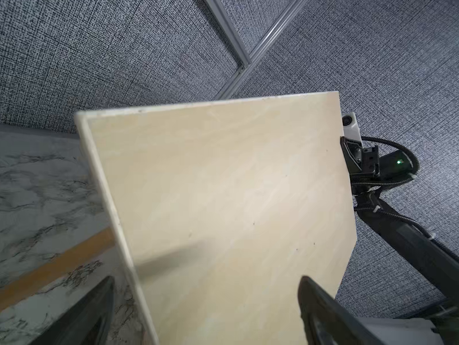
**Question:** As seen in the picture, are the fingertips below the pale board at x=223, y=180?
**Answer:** Yes.

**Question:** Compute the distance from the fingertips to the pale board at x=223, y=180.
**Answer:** About 2.4 inches.

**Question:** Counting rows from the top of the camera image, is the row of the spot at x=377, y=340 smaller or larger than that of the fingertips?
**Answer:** Larger.

